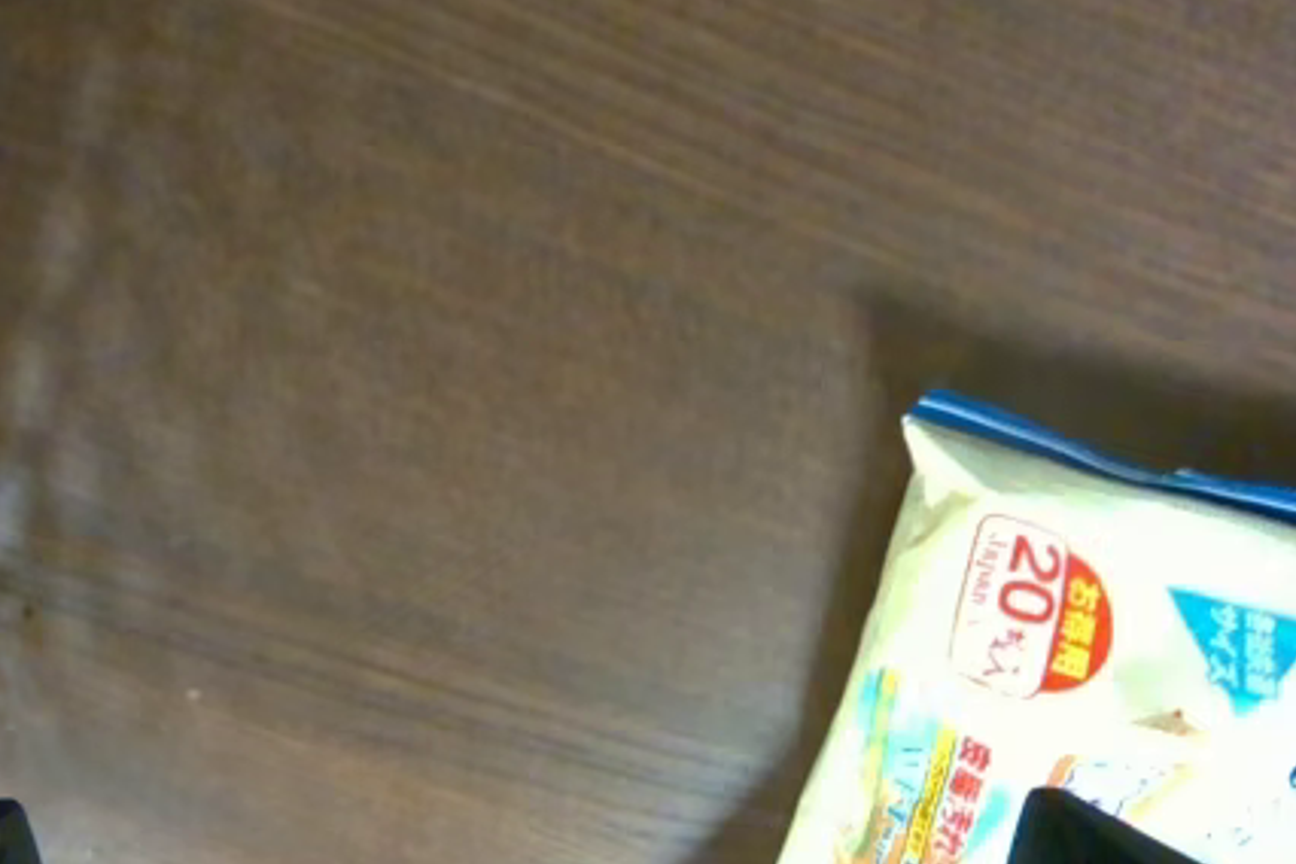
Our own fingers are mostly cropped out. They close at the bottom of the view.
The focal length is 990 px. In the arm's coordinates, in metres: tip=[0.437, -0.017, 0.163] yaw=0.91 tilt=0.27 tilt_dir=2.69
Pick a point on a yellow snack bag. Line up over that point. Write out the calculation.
Yellow snack bag: at (1148, 634)
Where the gripper would land: (565, 507)
Gap right in the picture ≈ 0.128 m
Gap up in the picture ≈ -0.017 m
Picture right, in the arm's axes = (cos(yaw), sin(yaw)) = (cos(0.91), sin(0.91)) = (0.614, 0.790)
Picture up, in the arm's axes = (-sin(yaw), cos(yaw)) = (-0.790, 0.614)
Move = gap right × picture right + gap up × picture up = 0.128 × (0.614, 0.790) + (-0.017) × (-0.790, 0.614) = (0.092, 0.091) m
New position = tip + move = (0.437, -0.017) + (0.092, 0.091) = (0.529, 0.074) m
Distance to move = √(0.092² + 0.091²) = 0.129 m
Lined up to begin with (within 0.02 m)? 0.129 ≥ 0.02, so no
